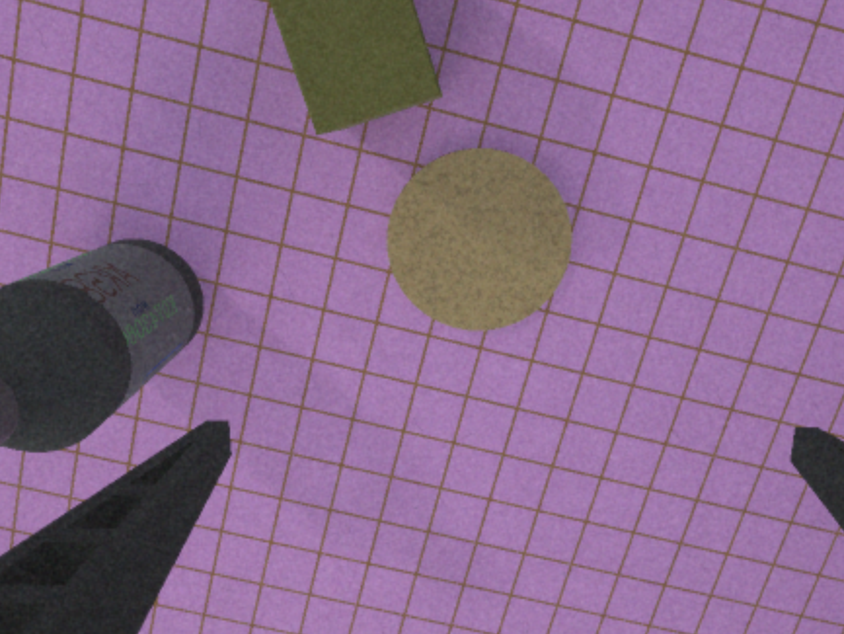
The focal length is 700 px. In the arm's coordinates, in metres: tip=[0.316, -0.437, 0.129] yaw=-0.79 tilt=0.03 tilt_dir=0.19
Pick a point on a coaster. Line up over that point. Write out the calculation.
Coaster: at (478, 238)
Where the gripper would land: (467, 226)
Offset right in the image: about 0.006 m
Offset up in the image: about -0.006 m
Image right, in the arm's axes = (cos(yaw), sin(yaw)) = (cos(-0.79), sin(-0.79)) = (0.704, -0.710)
Image up, in the arm's axes = (-sin(yaw), cos(yaw)) = (0.710, 0.704)
Move = offset right * image right + offset up * image up = 0.006 * (0.704, -0.710) + (-0.006) * (0.710, 0.704) = (0.000, -0.008) m
New position = tip + move = (0.316, -0.437) + (0.000, -0.008) = (0.316, -0.445) m
Length of the move = sqrt(0.000^2 + (-0.008)^2) = 0.008 m
Already lined up (within 0.02 m)? 0.008 < 0.02, so yes
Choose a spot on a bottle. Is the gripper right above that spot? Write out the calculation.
Bottle: at (51, 354)
Where the gripper would land: (467, 226)
Offset right in the image: about -0.147 m
Offset up in the image: about -0.028 m
Image right, in the arm's axes = (cos(yaw), sin(yaw)) = (cos(-0.79), sin(-0.79)) = (0.704, -0.710)
Image up, in the arm's axes = (-sin(yaw), cos(yaw)) = (0.710, 0.704)
Move = offset right * image right + offset up * image up = -0.147 * (0.704, -0.710) + (-0.028) * (0.710, 0.704) = (-0.123, 0.085) m
New position = tip + move = (0.316, -0.437) + (-0.123, 0.085) = (0.193, -0.352) m
Length of the move = sqrt((-0.123)^2 + 0.085^2) = 0.150 m
Lined up (within 0.02 m)? 0.150 >= 0.02, so no
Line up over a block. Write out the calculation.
Block: at (345, 10)
Where the gripper would land: (467, 226)
Offset right in the image: about -0.047 m
Offset up in the image: about 0.090 m
Image right, in the arm's axes = (cos(yaw), sin(yaw)) = (cos(-0.79), sin(-0.79)) = (0.704, -0.710)
Image up, in the arm's axes = (-sin(yaw), cos(yaw)) = (0.710, 0.704)
Move = offset right * image right + offset up * image up = -0.047 * (0.704, -0.710) + 0.090 * (0.710, 0.704) = (0.031, 0.097) m
New position = tip + move = (0.316, -0.437) + (0.031, 0.097) = (0.347, -0.340) m
Length of the move = sqrt(0.031^2 + 0.097^2) = 0.102 m
Already lined up (within 0.02 m)? 0.102 >= 0.02, so no
